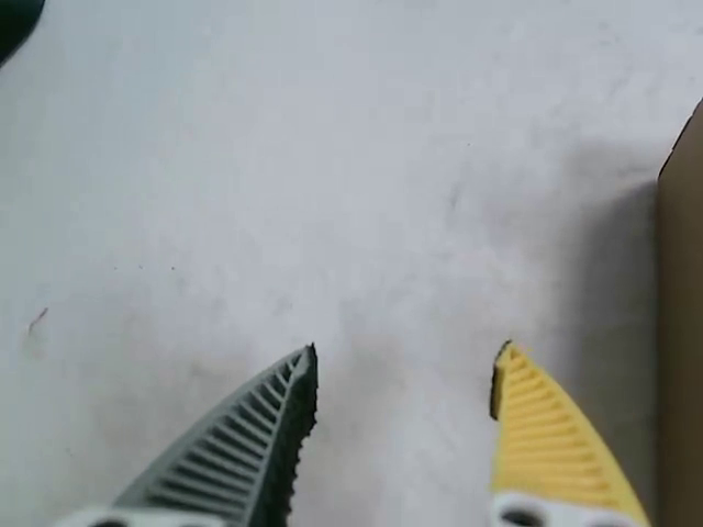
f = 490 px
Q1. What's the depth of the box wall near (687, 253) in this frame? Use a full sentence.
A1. The z-distance from the camera to the box wall near (687, 253) is 15.9 cm.

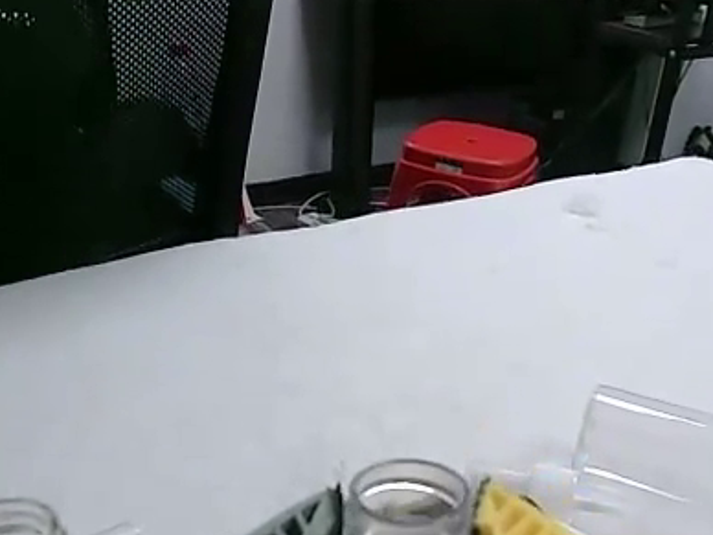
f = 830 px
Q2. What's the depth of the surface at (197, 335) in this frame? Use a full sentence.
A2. The z-distance from the camera to the surface at (197, 335) is 40.8 cm.

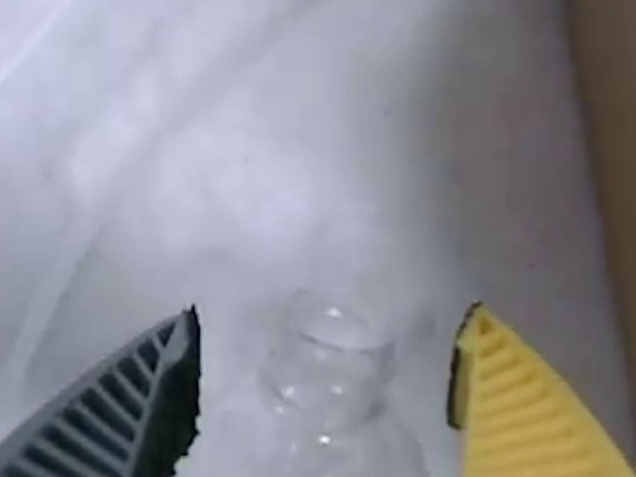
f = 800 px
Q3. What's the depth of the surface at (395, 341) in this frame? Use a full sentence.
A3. The z-distance from the camera to the surface at (395, 341) is 14.7 cm.

